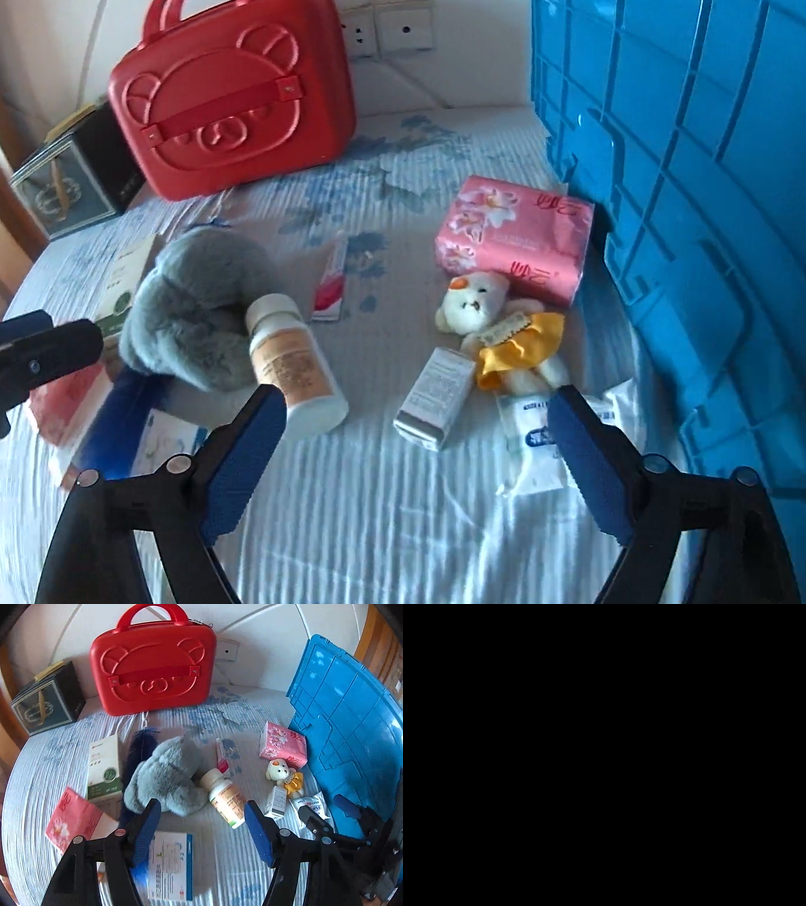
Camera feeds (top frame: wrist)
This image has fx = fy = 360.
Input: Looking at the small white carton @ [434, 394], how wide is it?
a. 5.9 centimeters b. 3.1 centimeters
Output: b. 3.1 centimeters
